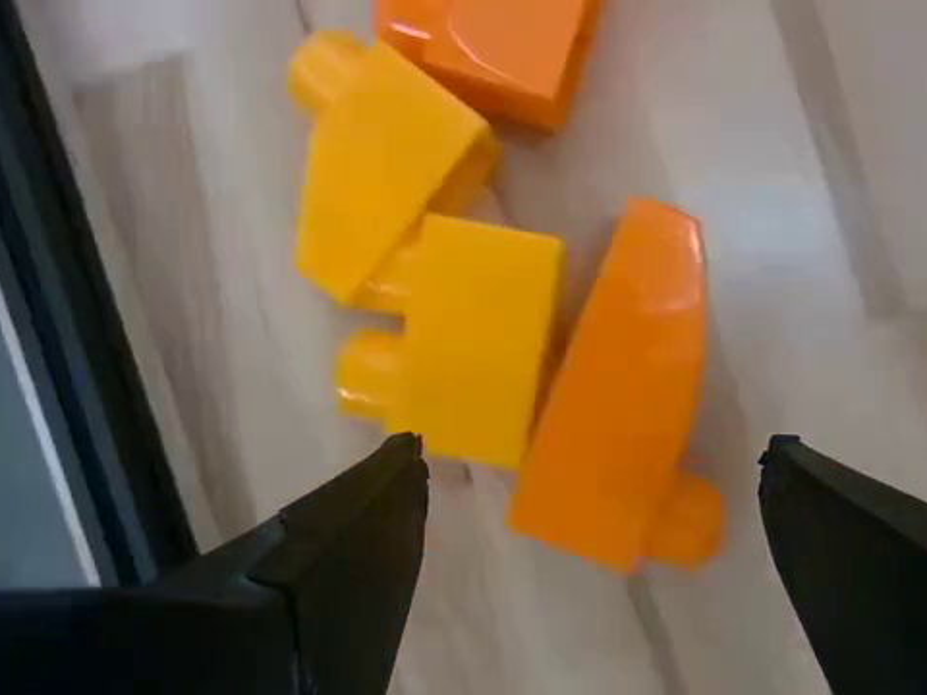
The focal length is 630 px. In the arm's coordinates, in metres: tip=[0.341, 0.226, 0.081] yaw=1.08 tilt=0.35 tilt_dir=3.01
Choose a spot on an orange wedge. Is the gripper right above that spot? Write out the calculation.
Orange wedge: at (622, 410)
Where the gripper would land: (607, 421)
Error right in the picture ≈ 0.004 m
Error up in the picture ≈ 0.002 m
Picture right, in the arm's axes = (cos(yaw), sin(yaw)) = (cos(1.08), sin(1.08)) = (0.471, 0.882)
Picture up, in the arm's axes = (-sin(yaw), cos(yaw)) = (-0.882, 0.471)
Move = error right × picture right + error up × picture up = 0.004 × (0.471, 0.882) + 0.002 × (-0.882, 0.471) = (0.000, 0.004) m
New position = tip + move = (0.341, 0.226) + (0.000, 0.004) = (0.341, 0.230) m
Length of the move = √(0.000² + 0.004²) = 0.004 m
Lined up (within 0.02 m)? 0.004 < 0.02, so yes
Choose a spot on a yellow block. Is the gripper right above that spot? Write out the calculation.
Yellow block: at (464, 342)
Where the gripper would land: (607, 421)
Error right in the picture ≈ -0.037 m
Error up in the picture ≈ 0.021 m
Picture right, in the arm's axes = (cos(yaw), sin(yaw)) = (cos(1.08), sin(1.08)) = (0.471, 0.882)
Picture up, in the arm's axes = (-sin(yaw), cos(yaw)) = (-0.882, 0.471)
Move = error right × picture right + error up × picture up = -0.037 × (0.471, 0.882) + 0.021 × (-0.882, 0.471) = (-0.036, -0.023) m
New position = tip + move = (0.341, 0.226) + (-0.036, -0.023) = (0.305, 0.203) m
Length of the move = √((-0.036)² + (-0.023)²) = 0.043 m
Lined up (within 0.02 m)? 0.043 ≥ 0.02, so no
